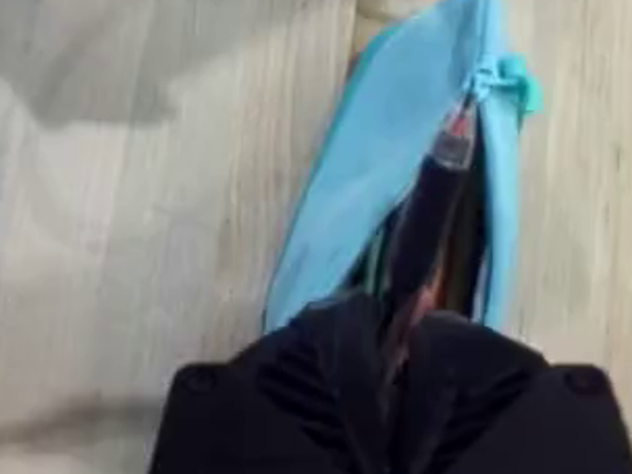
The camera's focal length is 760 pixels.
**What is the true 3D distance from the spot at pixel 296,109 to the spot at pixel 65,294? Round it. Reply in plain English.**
From the spot at pixel 296,109 to the spot at pixel 65,294 it is 13 cm.

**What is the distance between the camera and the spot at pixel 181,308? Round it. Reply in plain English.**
Seen from the camera, the spot at pixel 181,308 lies at a depth of 33 cm.

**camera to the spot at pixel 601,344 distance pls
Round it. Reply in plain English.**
The range from the camera to the spot at pixel 601,344 is 36 cm.

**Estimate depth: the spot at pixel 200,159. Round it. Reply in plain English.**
Along the camera's viewing axis, the spot at pixel 200,159 is 35 cm out.

